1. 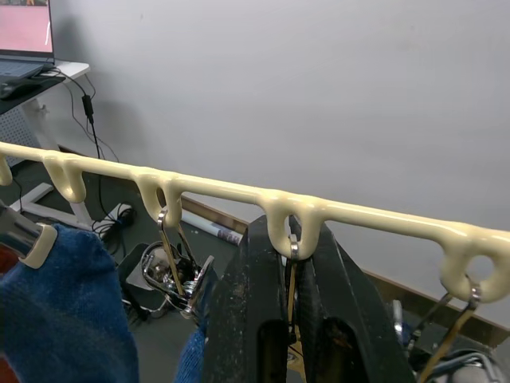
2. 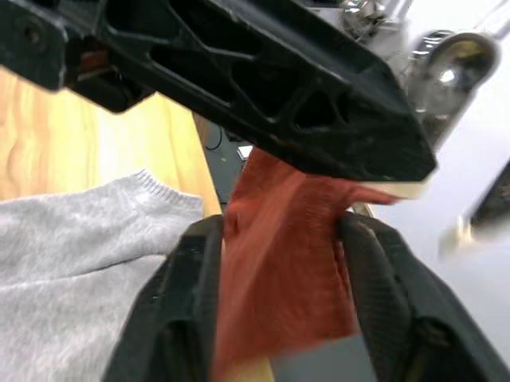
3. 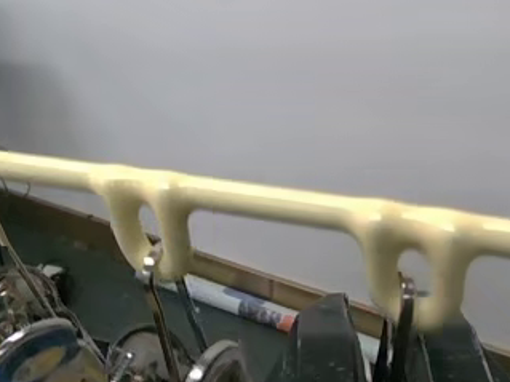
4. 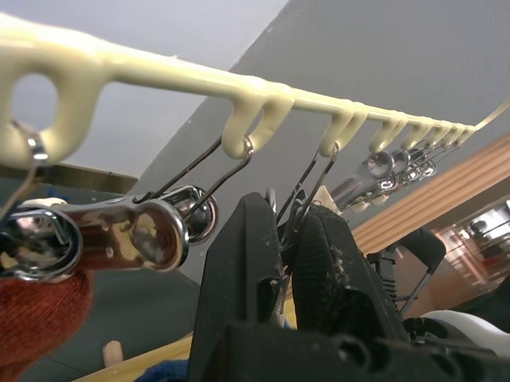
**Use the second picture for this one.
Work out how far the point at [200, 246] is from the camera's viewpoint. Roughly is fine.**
7 cm

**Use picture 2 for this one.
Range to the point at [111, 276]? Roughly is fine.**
22 cm

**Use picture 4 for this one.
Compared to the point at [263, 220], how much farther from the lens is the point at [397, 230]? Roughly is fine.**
36 cm

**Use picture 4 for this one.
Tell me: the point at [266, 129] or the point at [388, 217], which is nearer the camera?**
the point at [266, 129]

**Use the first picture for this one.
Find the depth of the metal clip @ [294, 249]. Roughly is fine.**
8 cm

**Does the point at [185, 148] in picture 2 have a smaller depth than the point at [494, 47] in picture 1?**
yes

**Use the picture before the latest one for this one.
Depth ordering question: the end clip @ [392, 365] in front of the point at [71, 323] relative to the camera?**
yes

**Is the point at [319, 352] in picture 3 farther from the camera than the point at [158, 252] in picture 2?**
no

